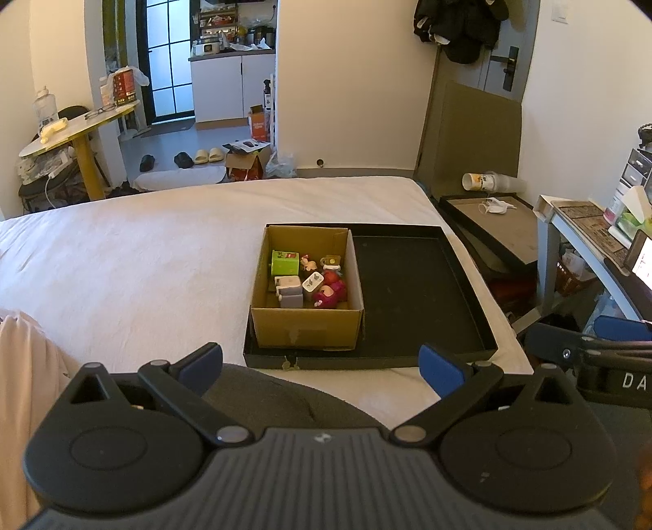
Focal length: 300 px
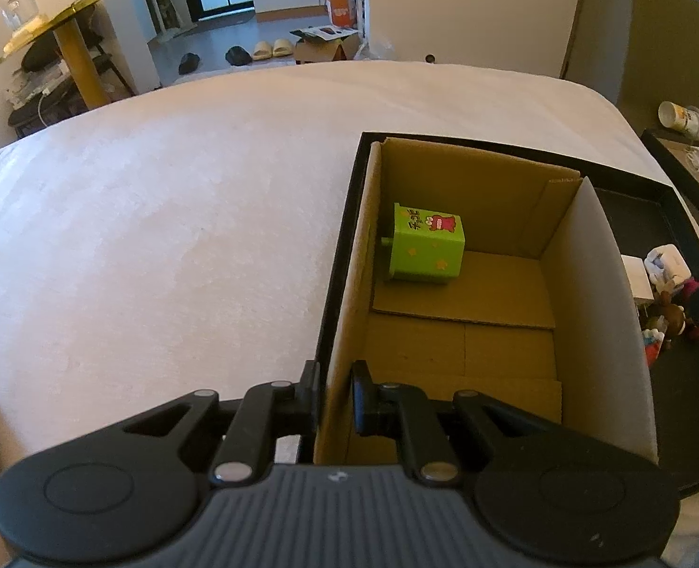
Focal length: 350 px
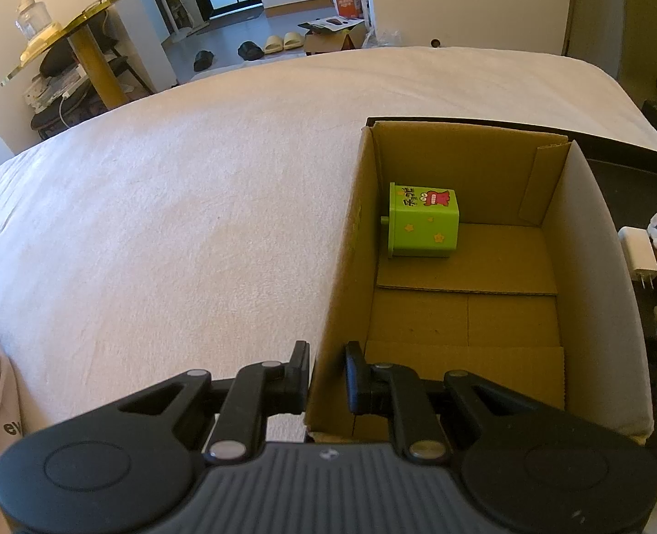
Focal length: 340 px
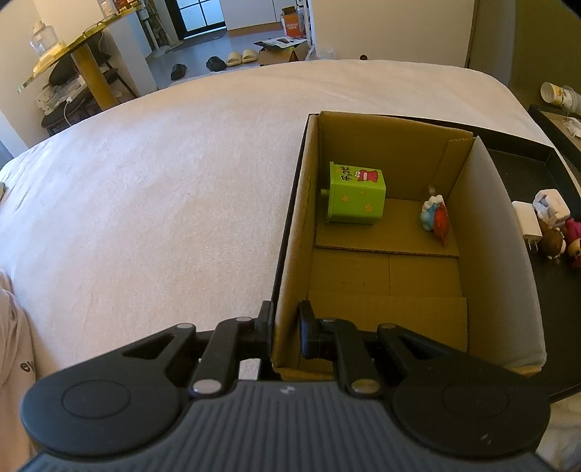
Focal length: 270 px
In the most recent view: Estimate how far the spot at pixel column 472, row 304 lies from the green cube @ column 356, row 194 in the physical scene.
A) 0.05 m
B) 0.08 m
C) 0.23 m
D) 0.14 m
D
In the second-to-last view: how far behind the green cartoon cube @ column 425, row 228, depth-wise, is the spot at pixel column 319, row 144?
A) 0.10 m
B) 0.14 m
B
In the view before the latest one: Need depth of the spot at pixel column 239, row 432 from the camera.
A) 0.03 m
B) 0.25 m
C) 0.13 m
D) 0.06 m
D
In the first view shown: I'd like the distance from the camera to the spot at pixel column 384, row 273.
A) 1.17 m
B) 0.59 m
B
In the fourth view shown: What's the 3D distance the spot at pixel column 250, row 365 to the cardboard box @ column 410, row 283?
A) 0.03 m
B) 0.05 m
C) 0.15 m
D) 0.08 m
C
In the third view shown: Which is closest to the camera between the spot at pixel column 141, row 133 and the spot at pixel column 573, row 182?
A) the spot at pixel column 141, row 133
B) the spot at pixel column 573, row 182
B
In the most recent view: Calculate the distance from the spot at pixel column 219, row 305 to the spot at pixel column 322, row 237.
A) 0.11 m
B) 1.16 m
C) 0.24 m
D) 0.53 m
A
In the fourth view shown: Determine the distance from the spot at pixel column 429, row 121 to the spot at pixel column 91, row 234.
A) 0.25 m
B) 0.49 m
B
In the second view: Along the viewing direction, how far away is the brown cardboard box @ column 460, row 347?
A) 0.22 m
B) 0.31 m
A
